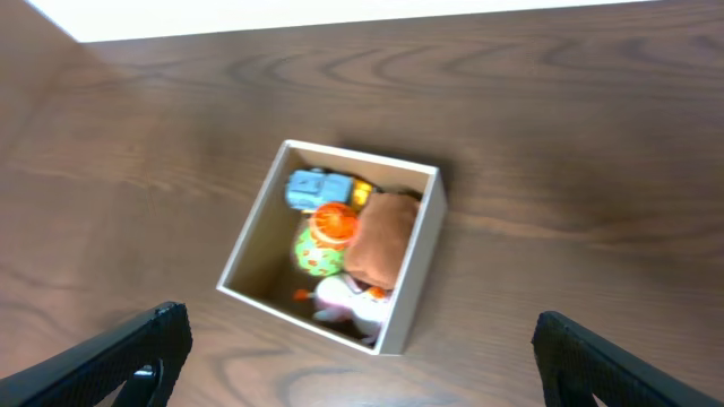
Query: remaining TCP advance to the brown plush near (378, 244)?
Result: 24.6 cm
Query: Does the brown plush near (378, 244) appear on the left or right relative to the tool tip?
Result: Right
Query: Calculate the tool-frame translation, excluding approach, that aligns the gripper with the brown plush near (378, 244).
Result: Right by 1.8 cm; down by 12.1 cm
